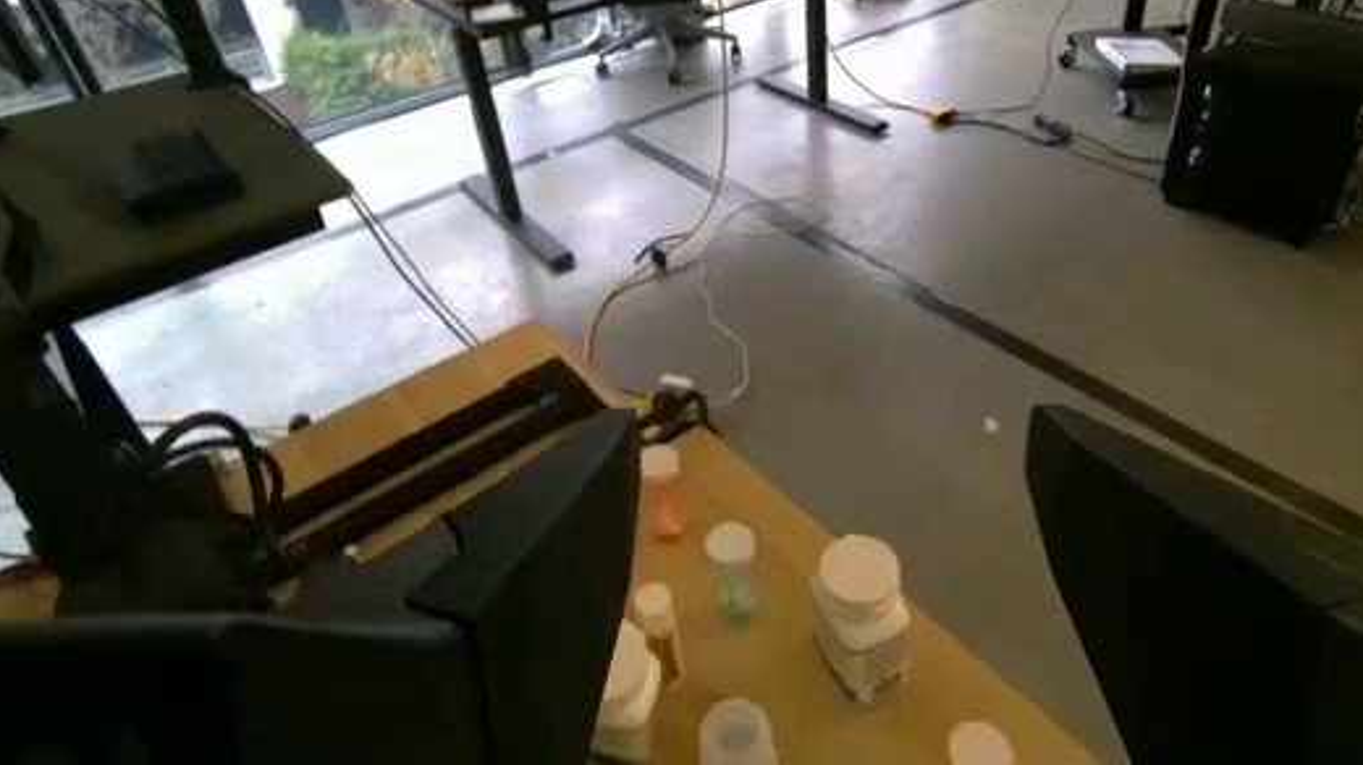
[INFO] the white bottle at (863, 622) max extent: 8.7 cm
[INFO] required jaw opening for the white bottle at (863, 622): 4.5 cm
[INFO] estimated depth of the white cap at (729, 543): 45.6 cm
